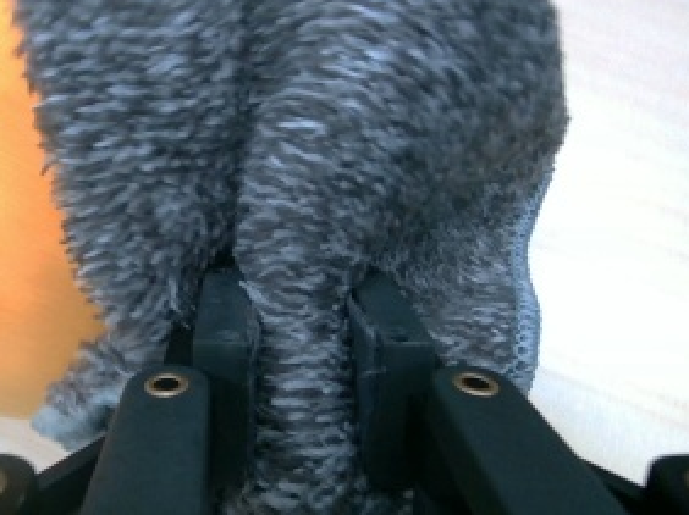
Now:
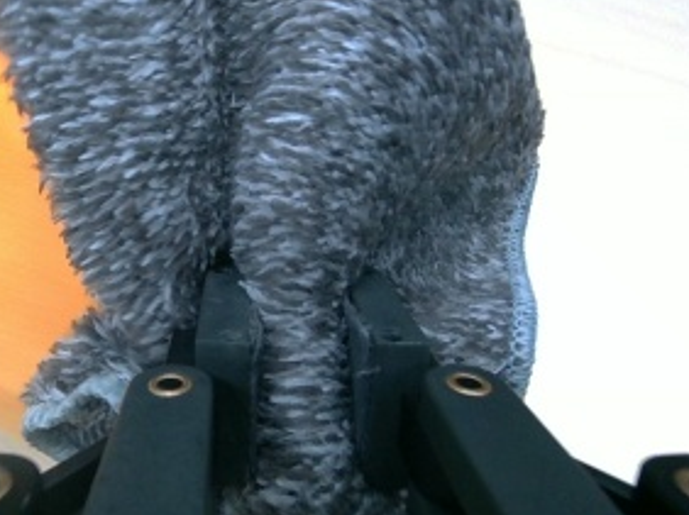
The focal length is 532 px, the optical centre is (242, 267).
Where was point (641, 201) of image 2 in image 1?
[621, 125]
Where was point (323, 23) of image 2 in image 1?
moved
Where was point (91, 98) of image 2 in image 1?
moved
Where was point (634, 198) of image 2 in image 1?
[613, 123]
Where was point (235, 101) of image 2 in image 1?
moved
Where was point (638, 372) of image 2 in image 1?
[610, 306]
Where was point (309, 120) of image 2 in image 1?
moved
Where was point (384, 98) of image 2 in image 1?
moved
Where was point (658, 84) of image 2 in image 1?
out of view
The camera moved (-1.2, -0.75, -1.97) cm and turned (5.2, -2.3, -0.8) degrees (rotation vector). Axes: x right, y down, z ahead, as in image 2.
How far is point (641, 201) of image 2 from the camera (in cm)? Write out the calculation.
Match in image 1: (621, 125)
Lens distortion: small
With the camera's turn undone = (621, 125) rotated by (-5.2, 2.3, 0.8) degrees = (648, 178)
Disparity in y = 178 − 201 = -23 px
Pixels from centre = 178 − 267 = -89 px
Depth = (focal length × move down − pixels from centre × move ahead) / disparity = (532 × (-0.75) − (-89) × (-1.97)) / (-23) = (-399 − 175.33) / (-23) = -574.33 / (-23) = 25.0 cm
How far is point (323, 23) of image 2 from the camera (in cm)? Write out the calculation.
Match in image 1: it moved, so can't triangulate
Depth by eye ≈ 7.8 cm
